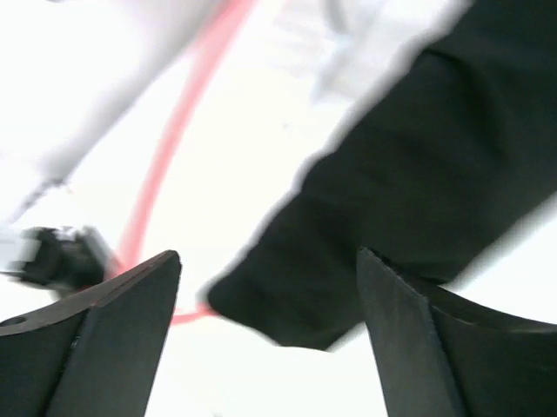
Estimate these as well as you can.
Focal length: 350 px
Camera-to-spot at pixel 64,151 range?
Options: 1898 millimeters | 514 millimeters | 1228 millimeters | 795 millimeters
795 millimeters
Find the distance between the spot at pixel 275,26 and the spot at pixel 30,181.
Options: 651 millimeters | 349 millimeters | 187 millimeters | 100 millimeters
651 millimeters
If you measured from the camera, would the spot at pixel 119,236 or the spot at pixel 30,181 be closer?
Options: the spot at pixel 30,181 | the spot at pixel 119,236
the spot at pixel 119,236
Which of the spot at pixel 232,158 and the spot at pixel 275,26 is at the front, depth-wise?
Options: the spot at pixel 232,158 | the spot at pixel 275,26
the spot at pixel 232,158
